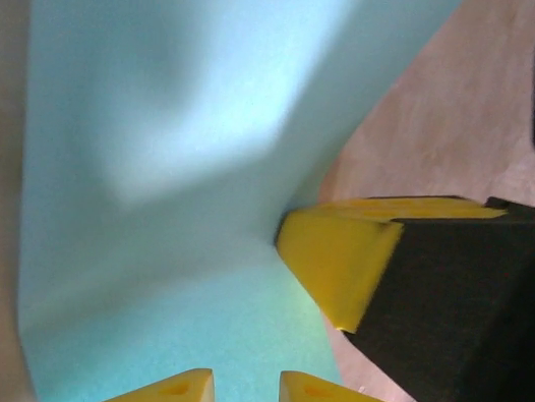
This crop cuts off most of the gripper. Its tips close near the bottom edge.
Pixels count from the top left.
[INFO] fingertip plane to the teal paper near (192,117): 2.8 centimetres
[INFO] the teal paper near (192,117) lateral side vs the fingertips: Left
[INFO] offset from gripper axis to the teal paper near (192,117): Left: 1.3 centimetres / up: 5.7 centimetres
